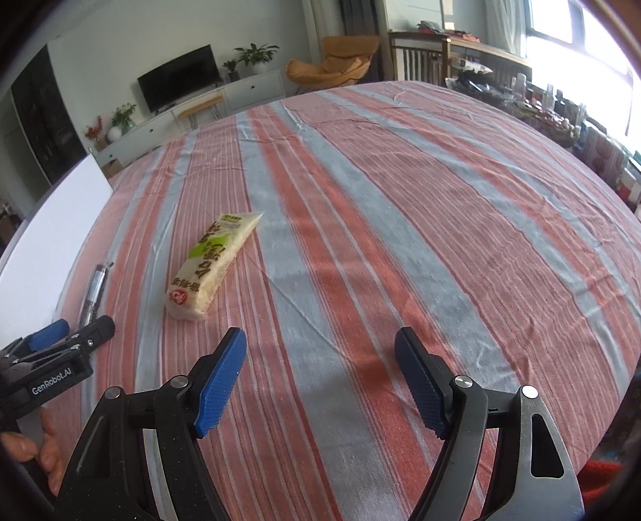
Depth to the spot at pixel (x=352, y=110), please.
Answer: Roughly 35.3 cm from the viewpoint.
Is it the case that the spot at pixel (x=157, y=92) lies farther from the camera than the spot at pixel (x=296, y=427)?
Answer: yes
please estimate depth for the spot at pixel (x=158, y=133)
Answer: About 199.9 cm.
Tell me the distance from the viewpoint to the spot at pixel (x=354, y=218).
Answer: The spot at pixel (x=354, y=218) sits about 18.0 cm away.
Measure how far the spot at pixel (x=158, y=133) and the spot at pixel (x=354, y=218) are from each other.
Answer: Roughly 284.9 cm.
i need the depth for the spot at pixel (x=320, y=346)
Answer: About 12.2 cm.
